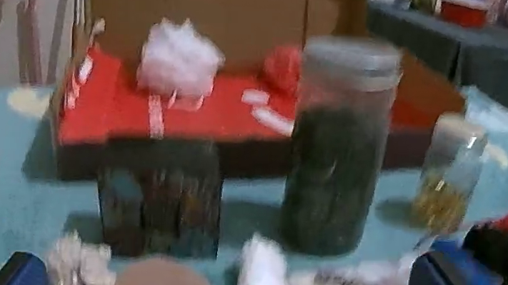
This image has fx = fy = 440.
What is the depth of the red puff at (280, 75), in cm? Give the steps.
Actual span ≈ 5.9 cm
Edges: (279, 92), (284, 45)
Span in pixels = √((284 − 279)² + (92 − 45)²) = 47 px
Distance = focal length × actual span / span in pixels = 440 × 5.9 / 47 = 55.2 cm
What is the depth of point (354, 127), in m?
0.228
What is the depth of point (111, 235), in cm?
24.1
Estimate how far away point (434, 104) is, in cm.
40.0
